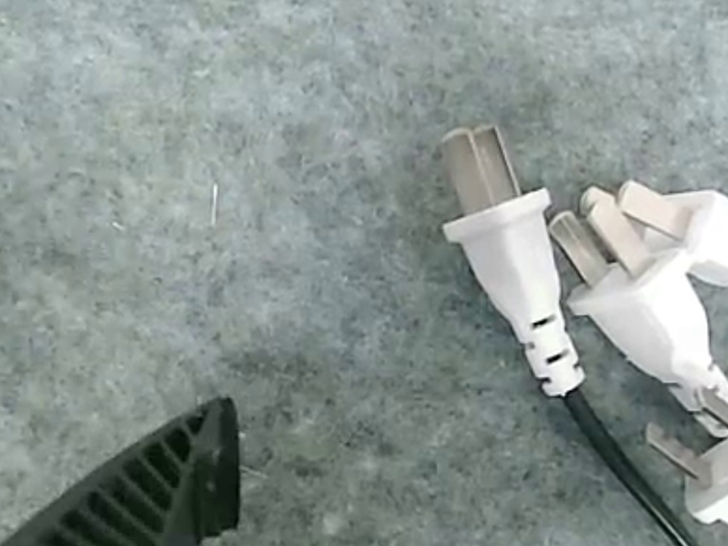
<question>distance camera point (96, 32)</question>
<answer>Roughly 164 mm</answer>
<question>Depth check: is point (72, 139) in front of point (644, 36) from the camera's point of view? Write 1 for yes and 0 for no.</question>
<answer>1</answer>
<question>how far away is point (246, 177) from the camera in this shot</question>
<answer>Roughly 163 mm</answer>
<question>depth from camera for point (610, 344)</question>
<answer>Roughly 172 mm</answer>
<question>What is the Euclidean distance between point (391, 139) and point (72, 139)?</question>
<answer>Roughly 62 mm</answer>
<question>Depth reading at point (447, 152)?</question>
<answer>Roughly 161 mm</answer>
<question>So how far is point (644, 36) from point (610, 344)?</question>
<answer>Roughly 71 mm</answer>
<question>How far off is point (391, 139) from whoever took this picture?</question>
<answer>Roughly 172 mm</answer>
